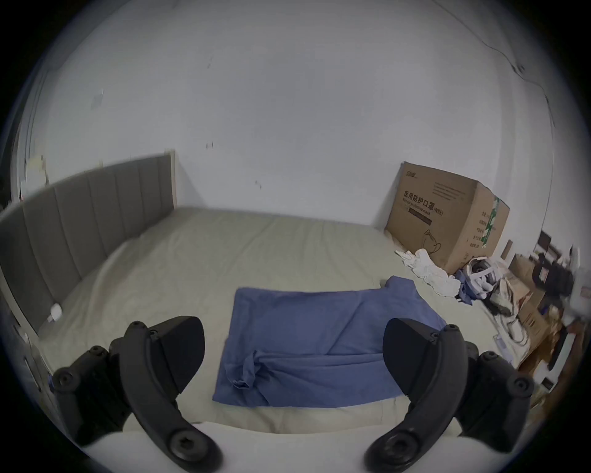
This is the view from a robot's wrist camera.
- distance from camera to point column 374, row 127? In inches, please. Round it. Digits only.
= 35
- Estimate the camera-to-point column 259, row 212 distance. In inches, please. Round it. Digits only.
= 42
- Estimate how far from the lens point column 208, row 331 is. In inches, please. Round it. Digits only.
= 13
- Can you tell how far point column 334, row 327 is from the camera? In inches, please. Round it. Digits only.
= 16
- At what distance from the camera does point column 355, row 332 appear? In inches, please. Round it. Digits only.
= 15
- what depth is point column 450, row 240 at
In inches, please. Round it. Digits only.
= 24
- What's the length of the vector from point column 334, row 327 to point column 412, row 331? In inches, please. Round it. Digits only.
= 15
